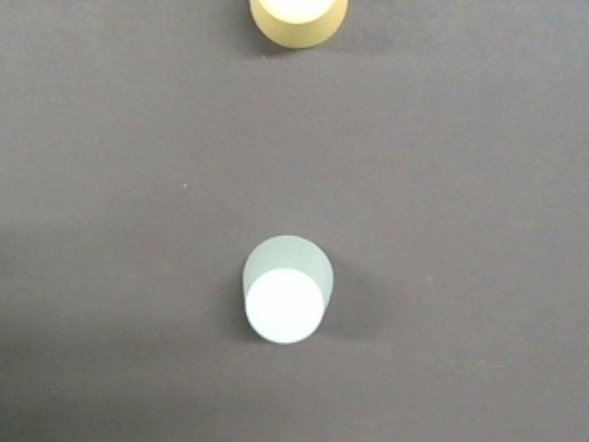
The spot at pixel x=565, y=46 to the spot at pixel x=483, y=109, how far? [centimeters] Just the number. 7.9
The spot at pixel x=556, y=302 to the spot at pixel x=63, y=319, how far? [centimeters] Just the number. 41.6
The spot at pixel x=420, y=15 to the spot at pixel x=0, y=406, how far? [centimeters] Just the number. 48.2
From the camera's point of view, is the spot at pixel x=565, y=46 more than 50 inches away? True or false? False
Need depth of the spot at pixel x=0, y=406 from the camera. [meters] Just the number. 0.613
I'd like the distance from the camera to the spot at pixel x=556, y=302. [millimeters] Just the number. 593
